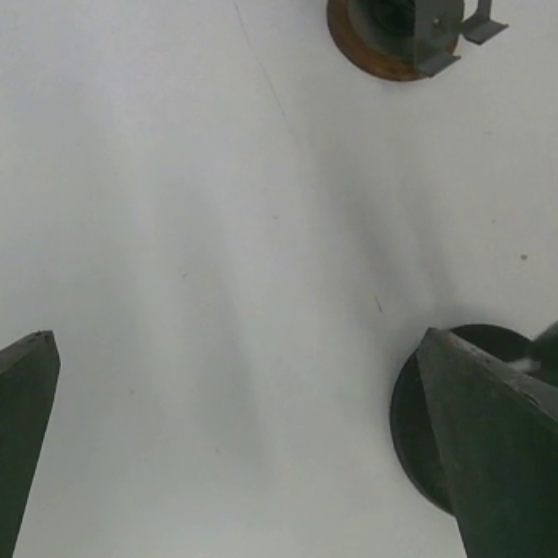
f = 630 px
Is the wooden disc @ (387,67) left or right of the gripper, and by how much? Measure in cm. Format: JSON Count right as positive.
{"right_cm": 9.7}

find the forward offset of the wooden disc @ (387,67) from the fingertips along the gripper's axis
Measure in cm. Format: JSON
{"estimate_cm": 27.7}

